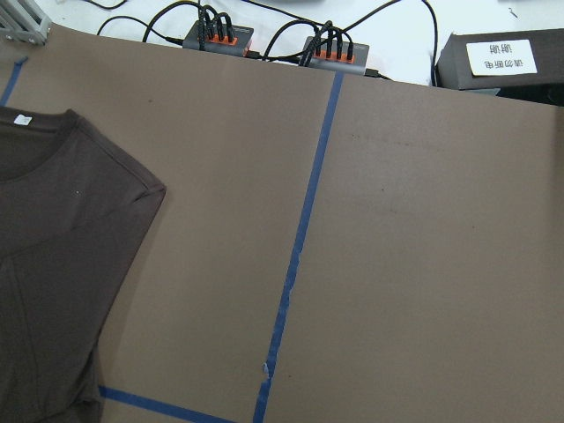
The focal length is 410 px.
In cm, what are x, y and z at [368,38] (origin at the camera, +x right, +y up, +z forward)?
(12.6, 25.3, 60.0)

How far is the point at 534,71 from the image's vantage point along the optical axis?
0.506m

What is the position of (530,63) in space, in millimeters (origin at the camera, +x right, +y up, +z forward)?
(310, 184, 508)

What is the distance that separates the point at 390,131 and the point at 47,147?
1.329 ft

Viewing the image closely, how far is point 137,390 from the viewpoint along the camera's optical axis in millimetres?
405

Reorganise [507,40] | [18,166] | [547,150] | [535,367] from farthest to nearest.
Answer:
[507,40], [18,166], [547,150], [535,367]

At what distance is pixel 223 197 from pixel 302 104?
0.475 feet

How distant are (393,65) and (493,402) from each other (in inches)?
17.29

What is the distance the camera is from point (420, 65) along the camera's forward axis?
0.582 metres

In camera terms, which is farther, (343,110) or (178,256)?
(343,110)

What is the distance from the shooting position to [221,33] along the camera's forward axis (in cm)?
58.5

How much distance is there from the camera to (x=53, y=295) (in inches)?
17.15

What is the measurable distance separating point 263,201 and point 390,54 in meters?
0.313

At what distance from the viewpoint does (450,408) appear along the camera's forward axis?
38.2 centimetres

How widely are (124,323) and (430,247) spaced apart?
0.328 meters

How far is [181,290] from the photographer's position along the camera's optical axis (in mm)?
429

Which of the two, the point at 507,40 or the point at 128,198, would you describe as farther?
the point at 507,40

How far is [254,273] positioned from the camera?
429mm

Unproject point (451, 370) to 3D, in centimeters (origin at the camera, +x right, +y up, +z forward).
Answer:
(16.2, -15.4, 39.1)

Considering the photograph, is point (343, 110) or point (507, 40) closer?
point (343, 110)

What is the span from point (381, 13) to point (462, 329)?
1.523ft

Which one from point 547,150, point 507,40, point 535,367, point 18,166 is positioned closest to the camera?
point 535,367

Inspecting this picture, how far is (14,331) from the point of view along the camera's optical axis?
427 millimetres
